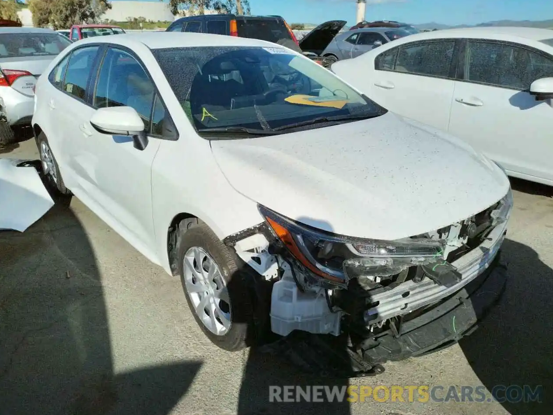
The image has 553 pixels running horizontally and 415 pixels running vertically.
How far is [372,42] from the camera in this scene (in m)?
13.7

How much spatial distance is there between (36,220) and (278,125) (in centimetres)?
271

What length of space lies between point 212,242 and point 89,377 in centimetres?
104

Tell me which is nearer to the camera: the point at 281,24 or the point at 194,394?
the point at 194,394

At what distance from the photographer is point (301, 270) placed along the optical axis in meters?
1.93

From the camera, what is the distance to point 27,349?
2.61 meters

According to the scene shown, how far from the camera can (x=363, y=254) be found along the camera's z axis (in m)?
1.91

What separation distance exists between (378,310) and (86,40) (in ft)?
11.3

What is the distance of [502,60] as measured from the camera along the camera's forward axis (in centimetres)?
450

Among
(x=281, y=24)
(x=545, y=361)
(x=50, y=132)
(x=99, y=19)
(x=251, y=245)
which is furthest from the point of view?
(x=99, y=19)

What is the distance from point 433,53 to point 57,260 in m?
4.53

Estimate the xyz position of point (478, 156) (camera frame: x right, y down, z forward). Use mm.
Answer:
(1252, -315, 2704)

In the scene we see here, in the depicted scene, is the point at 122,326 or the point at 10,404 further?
the point at 122,326

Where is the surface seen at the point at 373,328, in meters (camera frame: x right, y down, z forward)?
(0.46, 0.57, 2.08)

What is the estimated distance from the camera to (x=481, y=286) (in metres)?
2.39

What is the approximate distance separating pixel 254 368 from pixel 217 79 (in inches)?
72.0

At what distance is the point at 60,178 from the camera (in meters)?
4.24

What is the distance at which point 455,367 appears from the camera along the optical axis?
8.08 ft

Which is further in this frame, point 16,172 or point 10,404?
point 16,172

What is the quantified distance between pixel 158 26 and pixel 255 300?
63627mm

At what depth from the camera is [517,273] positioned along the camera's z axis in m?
3.28

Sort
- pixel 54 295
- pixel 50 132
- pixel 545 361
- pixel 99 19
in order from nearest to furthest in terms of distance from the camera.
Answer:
pixel 545 361
pixel 54 295
pixel 50 132
pixel 99 19

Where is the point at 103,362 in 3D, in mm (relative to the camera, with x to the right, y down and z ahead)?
(-995, 887, 2506)
